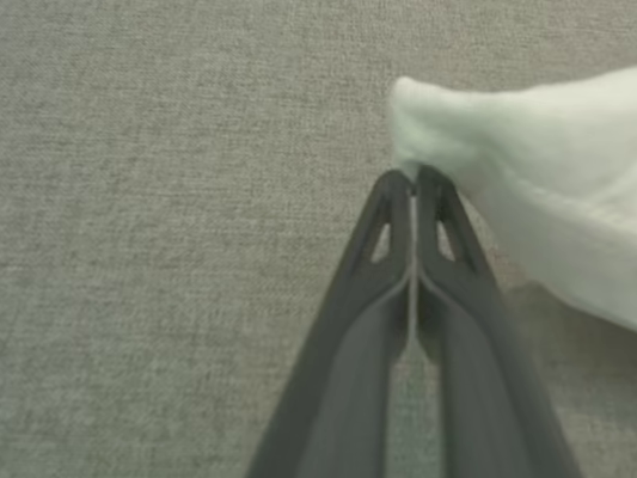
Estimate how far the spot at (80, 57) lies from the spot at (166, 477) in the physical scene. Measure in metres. roughly 0.11 m
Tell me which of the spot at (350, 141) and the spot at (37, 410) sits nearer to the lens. the spot at (37, 410)
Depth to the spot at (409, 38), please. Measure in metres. roughly 0.17 m
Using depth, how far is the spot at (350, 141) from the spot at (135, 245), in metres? roughly 0.06 m
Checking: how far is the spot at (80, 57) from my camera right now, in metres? roughly 0.17 m
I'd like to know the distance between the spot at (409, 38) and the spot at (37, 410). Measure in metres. roughly 0.13 m
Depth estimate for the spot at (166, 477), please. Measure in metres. roughly 0.11 m
